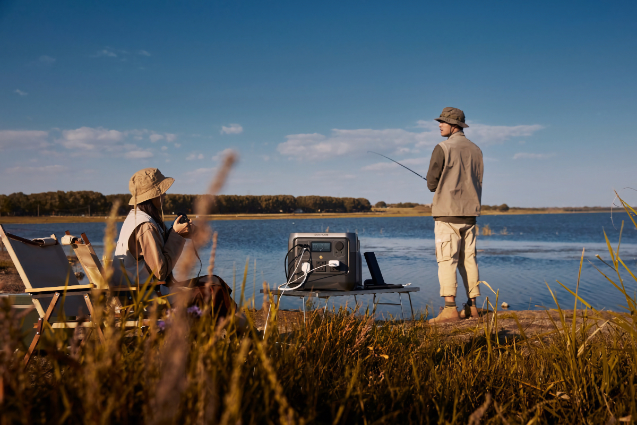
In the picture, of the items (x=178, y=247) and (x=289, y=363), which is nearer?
(x=289, y=363)

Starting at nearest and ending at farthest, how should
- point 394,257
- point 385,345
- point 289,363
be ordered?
point 289,363, point 385,345, point 394,257

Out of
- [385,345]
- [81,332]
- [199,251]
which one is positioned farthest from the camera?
[81,332]

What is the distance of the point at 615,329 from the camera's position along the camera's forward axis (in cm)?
212

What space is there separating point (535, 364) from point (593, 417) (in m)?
0.51

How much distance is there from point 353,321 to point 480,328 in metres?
1.59

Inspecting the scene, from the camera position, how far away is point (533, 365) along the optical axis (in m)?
2.15

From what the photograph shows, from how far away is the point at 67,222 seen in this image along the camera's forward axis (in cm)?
5016

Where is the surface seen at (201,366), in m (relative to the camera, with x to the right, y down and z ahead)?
(-0.23, 0.31, 0.83)

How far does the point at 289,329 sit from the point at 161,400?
2.98 meters

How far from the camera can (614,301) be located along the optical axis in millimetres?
7223

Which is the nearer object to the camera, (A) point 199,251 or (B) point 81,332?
(A) point 199,251

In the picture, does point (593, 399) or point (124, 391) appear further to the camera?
point (593, 399)

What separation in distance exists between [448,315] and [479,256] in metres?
11.4

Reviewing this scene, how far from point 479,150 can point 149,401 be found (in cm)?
425

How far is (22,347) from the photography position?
1082 mm

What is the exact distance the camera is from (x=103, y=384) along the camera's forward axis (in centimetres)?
102

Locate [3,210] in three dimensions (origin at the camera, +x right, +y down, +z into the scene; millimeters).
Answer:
(-28072, -166, 36969)

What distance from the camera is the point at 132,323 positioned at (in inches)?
60.9

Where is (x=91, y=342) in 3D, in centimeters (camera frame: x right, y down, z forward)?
(-67, 38, 123)

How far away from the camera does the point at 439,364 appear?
248cm

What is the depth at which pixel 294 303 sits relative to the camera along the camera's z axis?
20.3 ft

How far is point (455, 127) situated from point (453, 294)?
5.89 ft
